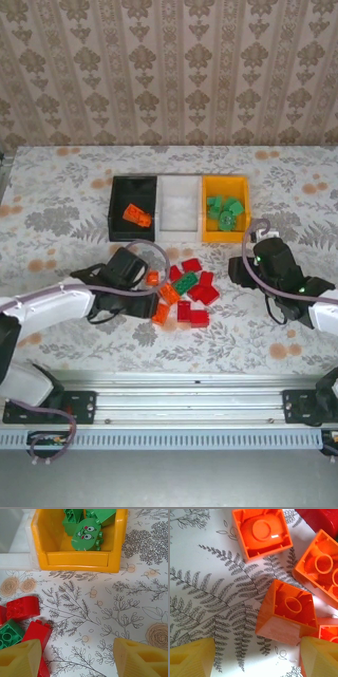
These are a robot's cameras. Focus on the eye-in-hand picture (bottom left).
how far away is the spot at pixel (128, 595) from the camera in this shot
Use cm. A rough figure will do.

Maybe 20cm.

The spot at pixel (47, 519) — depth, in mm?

It's about 200mm away.

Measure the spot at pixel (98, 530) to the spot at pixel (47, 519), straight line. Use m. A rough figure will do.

0.08m or so.

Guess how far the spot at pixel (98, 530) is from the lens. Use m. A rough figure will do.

It's 0.21m away.

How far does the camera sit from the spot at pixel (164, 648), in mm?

Estimated at 167mm.

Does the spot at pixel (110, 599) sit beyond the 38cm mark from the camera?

no

